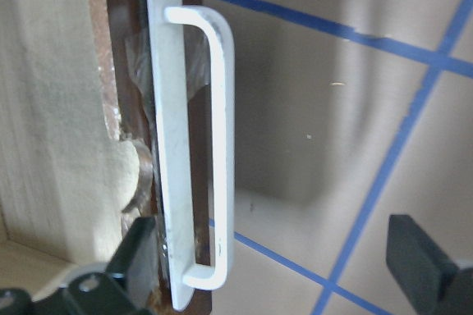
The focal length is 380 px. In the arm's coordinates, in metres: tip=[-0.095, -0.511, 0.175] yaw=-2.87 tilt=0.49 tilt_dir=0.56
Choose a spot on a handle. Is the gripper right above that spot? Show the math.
Handle: pixel (167, 14)
Going straight down, the gripper lands at: (362, 111)
Error right in the picture ≈ -0.056 m
Error up in the picture ≈ 0.082 m
Picture right, in the arm's axes = (cos(yaw), sin(yaw)) = (cos(-2.87), sin(-2.87)) = (-0.963, -0.268)
Picture up, in the arm's axes = (-sin(yaw), cos(yaw)) = (0.268, -0.963)
Move = error right × picture right + error up × picture up = -0.056 × (-0.963, -0.268) + 0.082 × (0.268, -0.963) = (0.076, -0.064) m
Goal = tip + move = (-0.095, -0.511) + (0.076, -0.064) = (-0.019, -0.575) m
Length of the move = √(0.076² + (-0.064)²) = 0.099 m
Lined up (within 0.02 m)? 0.099 ≥ 0.02, so no
